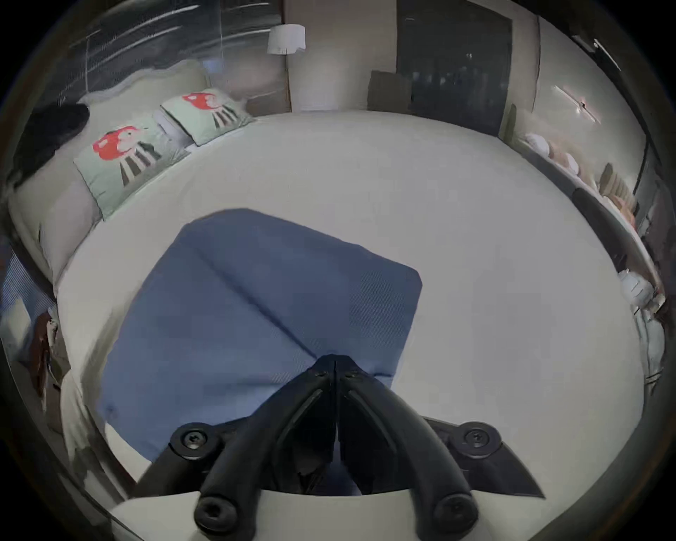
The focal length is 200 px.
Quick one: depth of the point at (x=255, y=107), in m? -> 1.511
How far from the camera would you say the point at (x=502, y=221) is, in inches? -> 8.3
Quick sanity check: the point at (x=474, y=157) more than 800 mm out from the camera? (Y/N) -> N
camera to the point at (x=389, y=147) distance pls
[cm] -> 38.3
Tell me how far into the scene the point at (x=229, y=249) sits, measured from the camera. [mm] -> 173
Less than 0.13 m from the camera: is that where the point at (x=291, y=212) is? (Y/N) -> N
